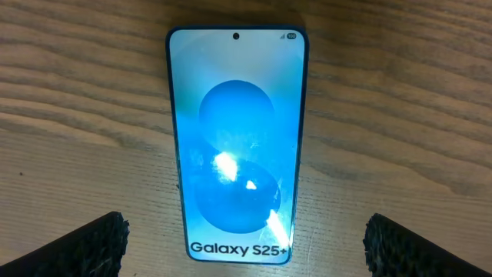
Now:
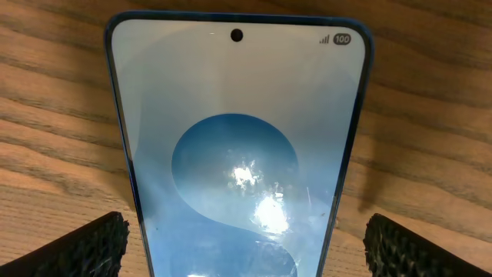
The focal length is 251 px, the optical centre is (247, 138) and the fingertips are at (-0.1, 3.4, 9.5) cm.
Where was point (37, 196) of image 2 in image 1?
[103, 149]
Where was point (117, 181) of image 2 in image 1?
[154, 134]
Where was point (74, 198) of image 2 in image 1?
[127, 150]
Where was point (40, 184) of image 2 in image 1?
[106, 140]
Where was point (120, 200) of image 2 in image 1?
[155, 148]
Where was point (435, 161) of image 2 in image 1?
[351, 107]
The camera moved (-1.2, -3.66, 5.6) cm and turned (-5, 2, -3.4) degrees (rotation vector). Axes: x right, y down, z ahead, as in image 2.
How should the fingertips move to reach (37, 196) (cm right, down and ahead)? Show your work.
Same point in image 1: (103, 149)
Lens distortion: small
Corrected for the turn = (103, 149) rotated by (5, -2, 3.4) degrees = (91, 118)
Disparity in y = 118 - 196 = -78 px
Pixels from centre = 118 - 138 = -20 px
Depth = (focal length * move down - pixels from centre * move ahead) / disparity = (251 * (-3.66) - (-20) * 5.6) / (-78) = (-918.66 - (-112)) / (-78) = -806.66 / (-78) = 10.3 cm
Right of the camera: about -8.8 cm
Down from the camera: about 2.4 cm
From the fingertips = (right, down, depth) - fingertips = (-8.8, 2.4, 10.3) - (-0.1, 3.4, 9.5) = (-8.7, -1.0, 0.8) cm
Would the fingertips close on that exact spot? no
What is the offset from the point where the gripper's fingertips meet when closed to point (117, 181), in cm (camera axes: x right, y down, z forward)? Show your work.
Same point in image 1: (154, 134)
Lens distortion: small
Corrected for the turn = (154, 134) rotated by (5, -2, 3.4) degrees = (144, 106)
Disparity in y = 106 - 181 = -75 px
Pixels from centre = 106 - 138 = -32 px
Depth = (focal length * move down - pixels from centre * move ahead) / disparity = (251 * (-3.66) - (-32) * 5.6) / (-75) = (-918.66 - (-179.2)) / (-75) = -739.46 / (-75) = 9.9 cm
Right of the camera = (x - centre x) * depth / focal length = (117 - 247) * 9.9 / 251 = -5.1 cm
Down from the camera = (y - centre y) * depth / focal length = (181 - 138) * 9.9 / 251 = 1.7 cm
From the fingertips = (right, down, depth) - fingertips = (-5.1, 1.7, 9.9) - (-0.1, 3.4, 9.5) = (-5.0, -1.7, 0.4) cm
Would the fingertips close on that exact spot? no
